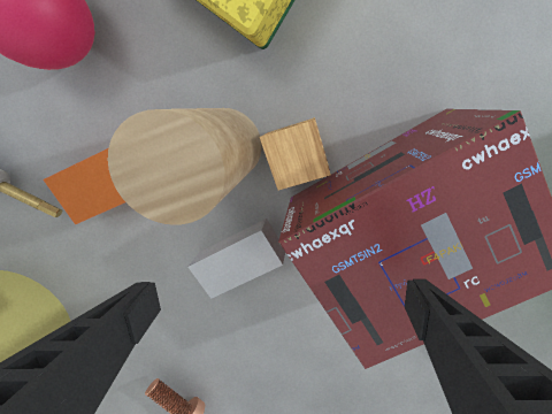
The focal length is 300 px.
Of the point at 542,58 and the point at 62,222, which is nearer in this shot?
the point at 542,58

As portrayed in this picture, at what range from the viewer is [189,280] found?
0.661 feet

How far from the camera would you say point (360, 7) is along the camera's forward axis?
5.52 inches

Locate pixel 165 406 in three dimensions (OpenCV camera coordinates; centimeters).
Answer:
(-7.4, 13.7, 21.7)

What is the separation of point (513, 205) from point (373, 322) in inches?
2.77

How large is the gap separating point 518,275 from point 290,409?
0.633 feet

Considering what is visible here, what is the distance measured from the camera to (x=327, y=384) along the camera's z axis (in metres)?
0.216

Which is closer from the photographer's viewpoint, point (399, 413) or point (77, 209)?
point (77, 209)

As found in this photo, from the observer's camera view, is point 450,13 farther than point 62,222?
No

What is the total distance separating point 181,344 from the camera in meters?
0.219

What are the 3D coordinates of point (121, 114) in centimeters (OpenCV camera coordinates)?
(-8.1, -5.0, 17.3)

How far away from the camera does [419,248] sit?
0.361ft

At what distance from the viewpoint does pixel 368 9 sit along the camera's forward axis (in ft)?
0.459

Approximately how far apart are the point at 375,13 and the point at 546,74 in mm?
91

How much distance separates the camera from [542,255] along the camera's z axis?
104 mm

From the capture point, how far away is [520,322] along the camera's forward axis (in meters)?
0.181

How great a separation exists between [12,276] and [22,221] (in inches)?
1.54
